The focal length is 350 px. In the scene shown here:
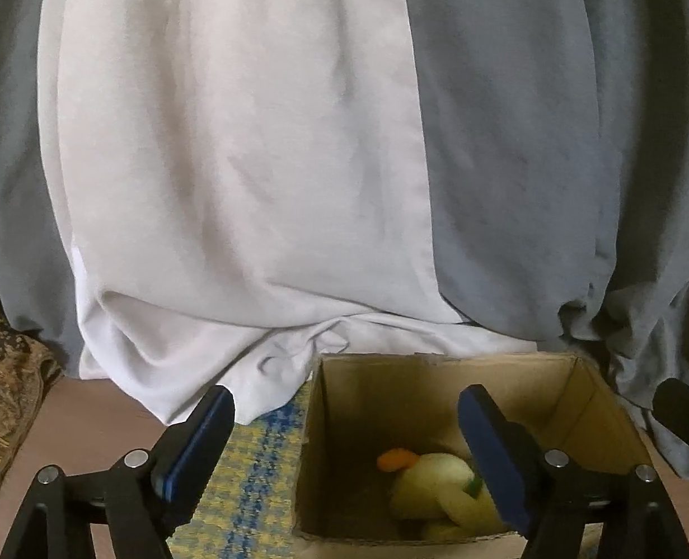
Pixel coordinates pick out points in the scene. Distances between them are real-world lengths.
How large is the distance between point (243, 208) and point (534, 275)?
315 millimetres

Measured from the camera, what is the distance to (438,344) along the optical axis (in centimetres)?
42.4

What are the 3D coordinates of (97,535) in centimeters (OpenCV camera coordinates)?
(-26.4, 26.6, 21.4)

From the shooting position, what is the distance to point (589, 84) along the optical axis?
207mm

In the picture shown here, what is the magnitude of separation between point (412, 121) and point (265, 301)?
0.257 m

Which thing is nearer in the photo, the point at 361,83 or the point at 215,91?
the point at 215,91

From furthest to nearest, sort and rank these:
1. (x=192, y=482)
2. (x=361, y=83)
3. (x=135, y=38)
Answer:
(x=361, y=83) → (x=135, y=38) → (x=192, y=482)

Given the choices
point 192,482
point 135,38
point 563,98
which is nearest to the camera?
point 192,482

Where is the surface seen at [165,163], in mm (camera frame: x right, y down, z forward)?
(-149, -99, 249)

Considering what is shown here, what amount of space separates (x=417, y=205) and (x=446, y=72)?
0.509ft

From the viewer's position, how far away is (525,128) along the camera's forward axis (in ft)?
0.851

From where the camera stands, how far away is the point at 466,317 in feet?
1.437

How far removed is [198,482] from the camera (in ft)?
0.248

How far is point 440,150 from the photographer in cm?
33.5

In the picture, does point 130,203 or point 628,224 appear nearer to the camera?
point 130,203

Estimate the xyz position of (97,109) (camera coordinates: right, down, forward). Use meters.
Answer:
(-0.199, -0.142, 0.201)

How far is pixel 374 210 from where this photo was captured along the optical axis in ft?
1.071

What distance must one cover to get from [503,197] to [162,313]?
1.233ft

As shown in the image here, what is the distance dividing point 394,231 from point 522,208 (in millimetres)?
137

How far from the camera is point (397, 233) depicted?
369 mm

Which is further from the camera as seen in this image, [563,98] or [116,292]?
[116,292]

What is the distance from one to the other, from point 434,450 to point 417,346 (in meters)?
0.153

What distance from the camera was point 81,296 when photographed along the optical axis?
28.2 cm
